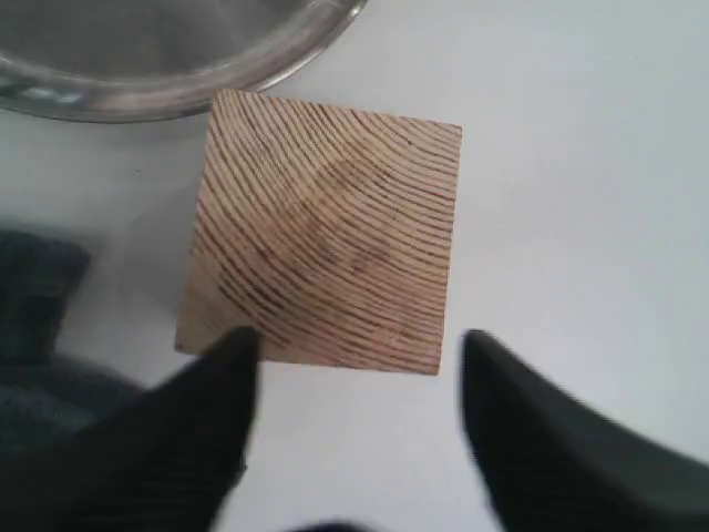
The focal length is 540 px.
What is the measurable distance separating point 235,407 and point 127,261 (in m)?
0.150

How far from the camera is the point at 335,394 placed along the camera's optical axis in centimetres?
24.0

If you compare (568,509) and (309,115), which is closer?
(568,509)

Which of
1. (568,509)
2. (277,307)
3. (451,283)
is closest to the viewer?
(568,509)

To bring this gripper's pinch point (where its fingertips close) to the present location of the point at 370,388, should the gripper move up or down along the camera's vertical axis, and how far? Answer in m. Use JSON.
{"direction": "down", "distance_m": 0.031}

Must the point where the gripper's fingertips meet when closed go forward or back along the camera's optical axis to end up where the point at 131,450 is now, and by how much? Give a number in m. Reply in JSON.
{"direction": "back", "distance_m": 0.053}

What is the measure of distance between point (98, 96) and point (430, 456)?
0.210 metres

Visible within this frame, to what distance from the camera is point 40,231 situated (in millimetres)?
224

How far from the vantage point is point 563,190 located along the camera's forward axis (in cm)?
27.0

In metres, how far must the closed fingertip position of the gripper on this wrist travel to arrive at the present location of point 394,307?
0.044

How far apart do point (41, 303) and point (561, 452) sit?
0.682 ft

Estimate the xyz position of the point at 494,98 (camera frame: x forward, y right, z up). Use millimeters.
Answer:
(269, 69, 71)

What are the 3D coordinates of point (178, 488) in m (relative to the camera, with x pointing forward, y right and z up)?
(0.071, -0.023, -0.032)

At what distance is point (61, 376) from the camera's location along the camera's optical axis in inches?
8.49

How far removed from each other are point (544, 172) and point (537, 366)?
0.094 meters

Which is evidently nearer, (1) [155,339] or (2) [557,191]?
(1) [155,339]

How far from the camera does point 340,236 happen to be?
16.1 centimetres

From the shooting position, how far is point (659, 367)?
26.9cm

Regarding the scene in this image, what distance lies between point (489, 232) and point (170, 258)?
0.479ft

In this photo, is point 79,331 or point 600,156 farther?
point 600,156

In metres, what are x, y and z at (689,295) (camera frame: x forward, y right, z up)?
(0.275, 0.168, -0.026)

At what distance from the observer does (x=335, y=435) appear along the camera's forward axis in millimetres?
238

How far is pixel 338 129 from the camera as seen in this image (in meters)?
0.167

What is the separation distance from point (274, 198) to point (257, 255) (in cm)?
1.7

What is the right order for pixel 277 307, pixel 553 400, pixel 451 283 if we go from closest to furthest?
pixel 553 400
pixel 277 307
pixel 451 283

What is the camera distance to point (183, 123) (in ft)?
0.789

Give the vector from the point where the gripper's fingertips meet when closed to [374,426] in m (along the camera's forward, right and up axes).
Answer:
(0.121, 0.008, -0.047)
